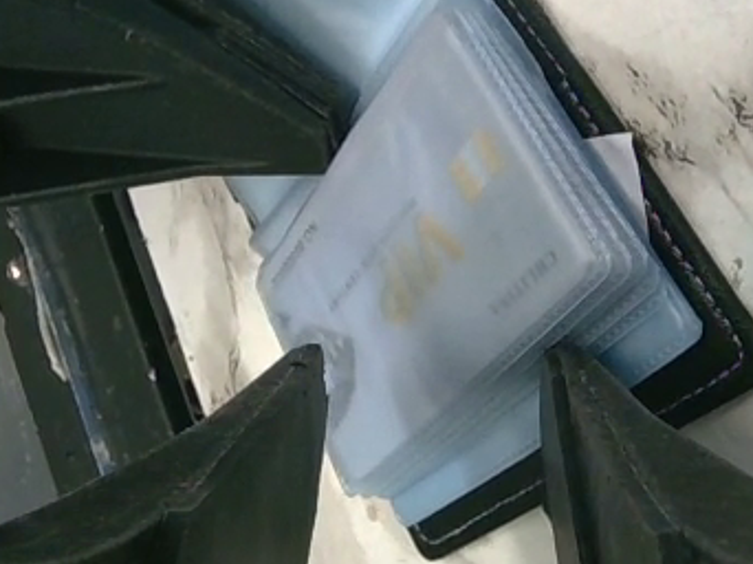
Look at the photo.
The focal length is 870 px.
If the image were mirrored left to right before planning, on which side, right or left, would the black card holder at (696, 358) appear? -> left
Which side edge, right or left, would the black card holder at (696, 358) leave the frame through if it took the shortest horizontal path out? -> right
